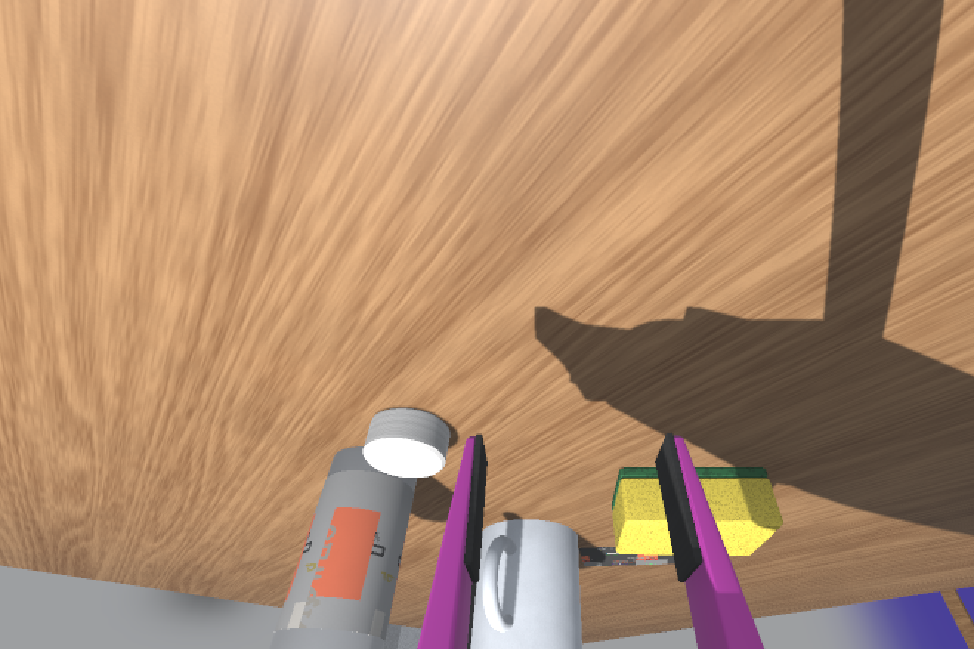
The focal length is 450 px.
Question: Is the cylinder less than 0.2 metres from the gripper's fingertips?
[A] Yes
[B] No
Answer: [A]

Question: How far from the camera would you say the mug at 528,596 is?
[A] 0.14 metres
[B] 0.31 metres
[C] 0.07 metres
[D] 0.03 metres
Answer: [B]

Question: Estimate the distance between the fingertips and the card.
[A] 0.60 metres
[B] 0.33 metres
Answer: [B]

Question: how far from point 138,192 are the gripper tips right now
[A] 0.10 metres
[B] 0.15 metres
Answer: [B]

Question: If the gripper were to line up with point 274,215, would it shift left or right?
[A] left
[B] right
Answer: [A]

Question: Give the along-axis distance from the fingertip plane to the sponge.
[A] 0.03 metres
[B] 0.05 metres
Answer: [B]

